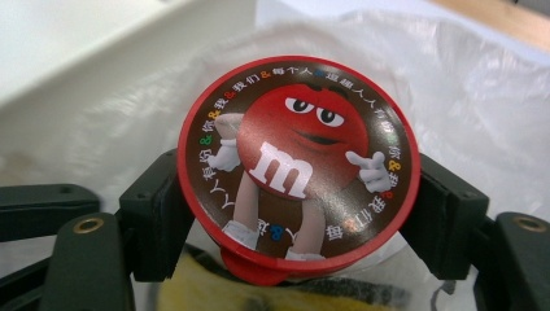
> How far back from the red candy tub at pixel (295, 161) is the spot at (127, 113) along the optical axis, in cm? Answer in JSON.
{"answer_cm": 11.3}
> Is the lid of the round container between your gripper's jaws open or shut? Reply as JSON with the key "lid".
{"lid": "shut"}
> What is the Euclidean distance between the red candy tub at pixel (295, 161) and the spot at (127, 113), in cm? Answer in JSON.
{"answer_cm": 15.6}
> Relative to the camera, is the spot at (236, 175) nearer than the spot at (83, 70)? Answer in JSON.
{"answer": true}
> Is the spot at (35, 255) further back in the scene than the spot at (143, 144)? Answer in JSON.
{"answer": false}
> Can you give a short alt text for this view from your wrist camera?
Black gripper around a round M&M's container
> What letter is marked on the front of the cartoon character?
a white lowercase m
